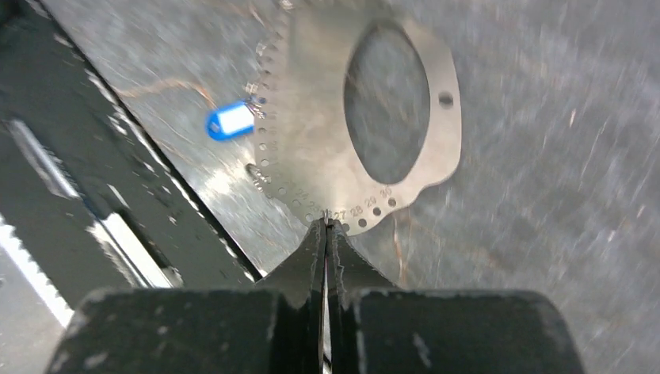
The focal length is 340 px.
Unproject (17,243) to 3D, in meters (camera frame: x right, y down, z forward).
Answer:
(-0.219, 0.040, 0.239)

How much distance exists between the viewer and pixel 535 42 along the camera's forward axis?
8.77 inches

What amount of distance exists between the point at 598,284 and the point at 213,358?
10.48 inches

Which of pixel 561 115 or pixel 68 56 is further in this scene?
pixel 68 56

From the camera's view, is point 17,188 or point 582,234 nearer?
point 582,234

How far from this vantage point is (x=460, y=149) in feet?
0.734

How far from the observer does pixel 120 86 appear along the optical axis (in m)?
0.240

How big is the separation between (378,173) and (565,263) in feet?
0.438

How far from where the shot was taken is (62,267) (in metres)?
0.236

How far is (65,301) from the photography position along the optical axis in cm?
23.6

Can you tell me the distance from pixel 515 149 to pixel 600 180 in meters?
0.057

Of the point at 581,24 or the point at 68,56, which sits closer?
the point at 581,24

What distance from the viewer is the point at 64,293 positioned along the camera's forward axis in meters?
0.236

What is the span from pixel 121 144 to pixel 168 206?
0.055 metres

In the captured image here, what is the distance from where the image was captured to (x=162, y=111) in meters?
0.238

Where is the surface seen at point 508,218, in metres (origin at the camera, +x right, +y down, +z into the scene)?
(0.116, 0.020, 0.222)

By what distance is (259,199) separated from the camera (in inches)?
9.14

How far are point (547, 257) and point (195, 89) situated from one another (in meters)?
0.260

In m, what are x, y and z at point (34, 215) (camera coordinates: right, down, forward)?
(-0.207, 0.020, 0.238)

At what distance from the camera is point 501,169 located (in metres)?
0.223

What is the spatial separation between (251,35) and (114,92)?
106 mm
